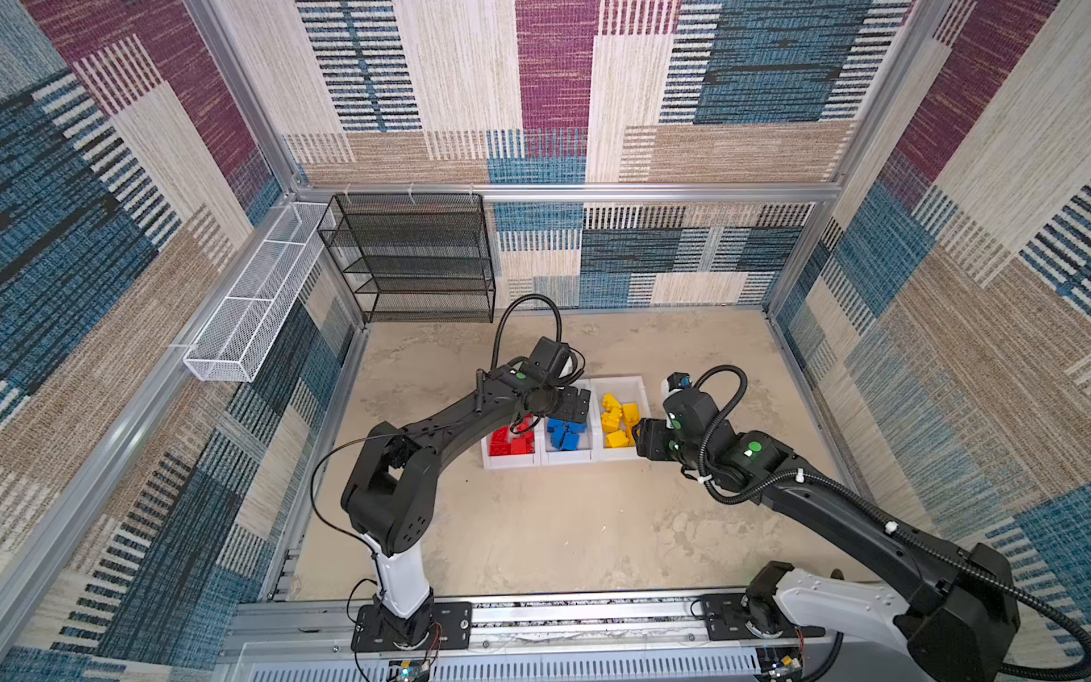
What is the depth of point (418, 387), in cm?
107.3
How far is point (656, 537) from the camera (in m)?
0.84
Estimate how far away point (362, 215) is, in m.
1.01
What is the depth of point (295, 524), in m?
0.92
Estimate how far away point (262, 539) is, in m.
0.85
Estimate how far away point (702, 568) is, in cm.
81.2
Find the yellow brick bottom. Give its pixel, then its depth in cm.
(616, 440), 93.0 cm
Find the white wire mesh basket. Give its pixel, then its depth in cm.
(236, 344), 71.3 cm
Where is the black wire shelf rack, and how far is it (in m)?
(405, 258), 1.118 m
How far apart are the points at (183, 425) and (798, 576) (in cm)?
96.3
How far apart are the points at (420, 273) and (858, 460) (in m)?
1.14
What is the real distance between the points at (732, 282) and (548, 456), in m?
0.73
